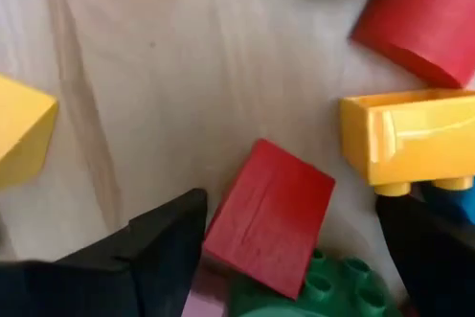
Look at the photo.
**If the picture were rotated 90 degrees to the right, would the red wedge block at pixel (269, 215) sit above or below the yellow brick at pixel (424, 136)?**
Above

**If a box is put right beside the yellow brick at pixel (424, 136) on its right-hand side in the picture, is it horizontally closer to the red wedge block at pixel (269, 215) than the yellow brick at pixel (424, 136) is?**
No

